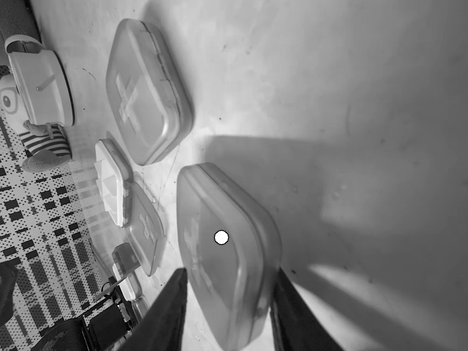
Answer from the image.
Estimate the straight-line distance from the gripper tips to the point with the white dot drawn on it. 2.9 cm
